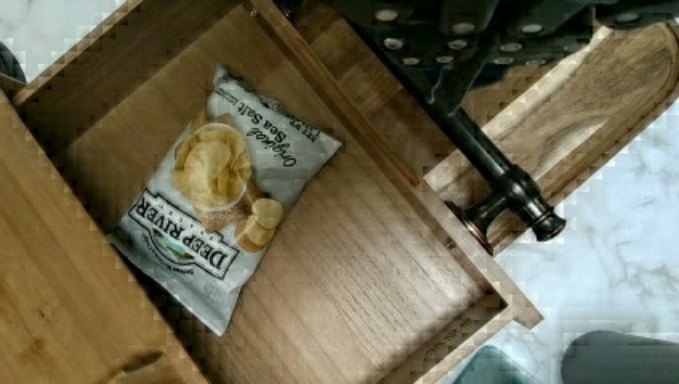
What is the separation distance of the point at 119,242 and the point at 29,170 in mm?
97

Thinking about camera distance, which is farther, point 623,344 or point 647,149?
point 647,149

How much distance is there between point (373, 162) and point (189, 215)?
156 millimetres

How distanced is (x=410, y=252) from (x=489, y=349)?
106 millimetres

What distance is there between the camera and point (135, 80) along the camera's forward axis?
0.435 meters

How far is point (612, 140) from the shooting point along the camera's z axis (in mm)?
423

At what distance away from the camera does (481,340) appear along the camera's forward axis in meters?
0.321

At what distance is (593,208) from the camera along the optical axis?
43.2cm

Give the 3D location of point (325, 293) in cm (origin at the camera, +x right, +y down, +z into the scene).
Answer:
(-1.8, 8.9, 41.4)

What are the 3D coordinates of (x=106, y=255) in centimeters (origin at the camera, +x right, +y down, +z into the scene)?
(-16.2, 4.6, 33.5)

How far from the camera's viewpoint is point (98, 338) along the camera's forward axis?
328mm

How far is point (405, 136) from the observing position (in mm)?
438

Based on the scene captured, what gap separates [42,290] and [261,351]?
0.556 feet

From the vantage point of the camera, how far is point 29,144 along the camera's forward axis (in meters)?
0.348

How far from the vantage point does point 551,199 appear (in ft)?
1.386

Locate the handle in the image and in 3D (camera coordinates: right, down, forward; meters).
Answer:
[500,181], at (0.111, -0.004, 0.359)
